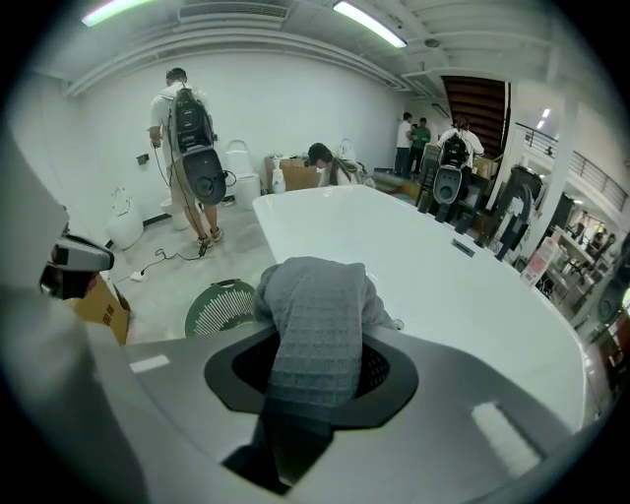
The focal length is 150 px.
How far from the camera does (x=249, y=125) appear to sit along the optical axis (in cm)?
175.4

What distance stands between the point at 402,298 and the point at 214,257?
141.3cm

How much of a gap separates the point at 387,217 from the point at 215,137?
8.112 ft

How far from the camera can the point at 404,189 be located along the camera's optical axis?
9.008 feet

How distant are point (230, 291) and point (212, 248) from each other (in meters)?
0.869

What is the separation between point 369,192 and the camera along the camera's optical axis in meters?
0.846

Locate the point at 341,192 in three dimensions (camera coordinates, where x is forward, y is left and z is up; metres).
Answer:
(0.866, -0.147, 0.327)

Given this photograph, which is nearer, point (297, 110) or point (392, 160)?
point (297, 110)

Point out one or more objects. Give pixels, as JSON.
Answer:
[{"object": "cloth", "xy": [320, 324]}]

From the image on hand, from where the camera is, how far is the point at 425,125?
261.8cm

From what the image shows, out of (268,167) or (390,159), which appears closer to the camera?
(268,167)

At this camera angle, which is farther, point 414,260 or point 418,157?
point 418,157

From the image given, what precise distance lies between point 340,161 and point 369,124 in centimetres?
244.6

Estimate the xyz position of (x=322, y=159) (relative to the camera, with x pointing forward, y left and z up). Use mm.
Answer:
(1301, -52, 823)

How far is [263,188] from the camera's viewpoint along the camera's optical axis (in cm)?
235.8

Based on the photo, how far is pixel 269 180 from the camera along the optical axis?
2.201m

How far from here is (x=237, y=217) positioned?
175.6 centimetres

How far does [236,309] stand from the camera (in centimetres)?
67.1
